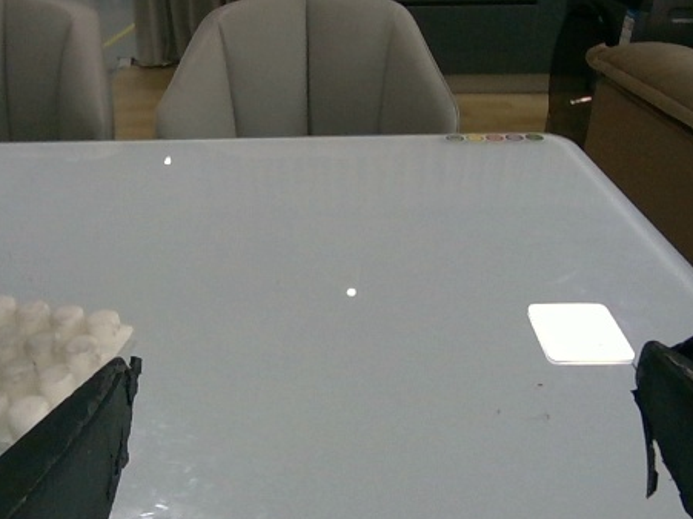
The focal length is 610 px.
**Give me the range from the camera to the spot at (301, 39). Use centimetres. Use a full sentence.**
The estimated depth of the spot at (301, 39) from the camera is 98.3 cm.

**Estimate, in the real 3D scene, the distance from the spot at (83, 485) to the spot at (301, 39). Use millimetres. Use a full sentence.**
The direct distance between the spot at (83, 485) and the spot at (301, 39) works out to 984 mm.

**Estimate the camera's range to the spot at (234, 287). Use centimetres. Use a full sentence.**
Relative to the camera, the spot at (234, 287) sits at a depth of 57.0 cm.

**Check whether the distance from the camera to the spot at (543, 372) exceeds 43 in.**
No.

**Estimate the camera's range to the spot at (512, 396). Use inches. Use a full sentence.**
The z-distance from the camera to the spot at (512, 396) is 18.1 in.

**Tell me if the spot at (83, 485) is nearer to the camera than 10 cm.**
Yes.

